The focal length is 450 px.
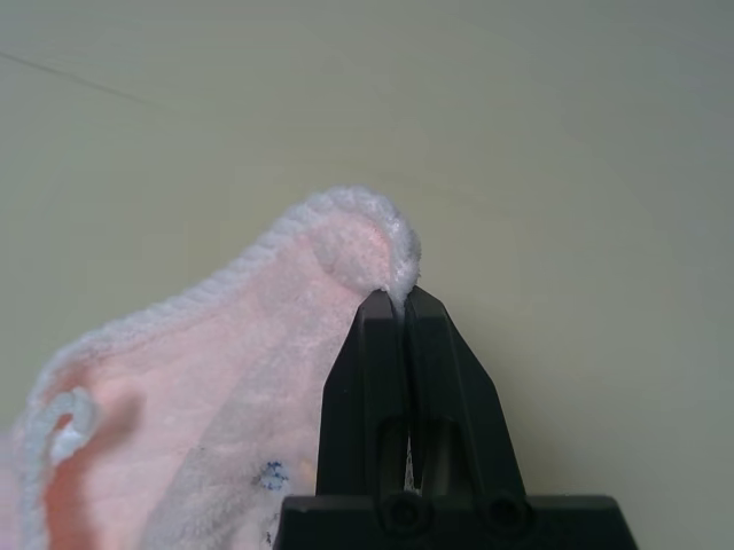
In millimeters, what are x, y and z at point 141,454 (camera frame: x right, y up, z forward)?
(-87, -71, 177)

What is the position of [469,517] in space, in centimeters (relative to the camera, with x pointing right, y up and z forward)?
(1.5, -3.3, 6.1)

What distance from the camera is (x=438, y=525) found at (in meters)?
0.06

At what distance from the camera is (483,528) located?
6.1cm

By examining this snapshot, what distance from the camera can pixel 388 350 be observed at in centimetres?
9.6

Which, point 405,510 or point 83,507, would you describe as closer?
point 405,510

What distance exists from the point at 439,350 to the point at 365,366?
0.054ft

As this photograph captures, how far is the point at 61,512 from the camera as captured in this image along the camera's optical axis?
176mm

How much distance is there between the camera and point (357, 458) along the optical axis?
0.08m

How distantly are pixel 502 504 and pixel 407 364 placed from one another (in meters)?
0.04

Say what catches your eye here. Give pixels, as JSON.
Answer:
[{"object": "white edging", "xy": [365, 213]}]

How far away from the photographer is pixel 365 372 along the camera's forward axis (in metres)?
0.09

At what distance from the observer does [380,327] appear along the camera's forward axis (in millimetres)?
102

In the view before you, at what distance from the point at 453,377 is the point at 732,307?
28.3 cm

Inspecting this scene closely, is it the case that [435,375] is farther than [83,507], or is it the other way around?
[83,507]

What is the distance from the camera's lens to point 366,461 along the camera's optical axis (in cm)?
7.6

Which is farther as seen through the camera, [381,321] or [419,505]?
[381,321]
